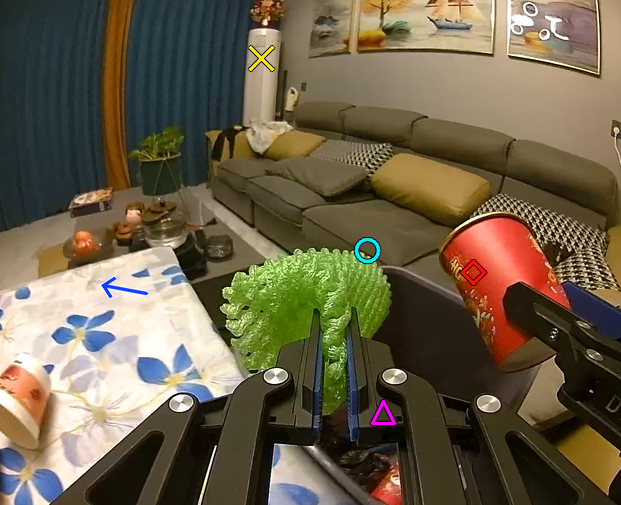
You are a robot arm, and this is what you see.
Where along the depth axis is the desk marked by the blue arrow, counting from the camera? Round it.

Approx. 40 cm.

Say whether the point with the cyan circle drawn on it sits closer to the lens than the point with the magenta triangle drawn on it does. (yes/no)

No.

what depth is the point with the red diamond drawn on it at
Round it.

Approx. 16 cm.

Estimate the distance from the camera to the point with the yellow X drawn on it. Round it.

Approx. 268 cm.

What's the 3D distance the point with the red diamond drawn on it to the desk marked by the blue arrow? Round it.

Approx. 49 cm.

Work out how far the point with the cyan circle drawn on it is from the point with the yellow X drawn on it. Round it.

Approx. 258 cm.

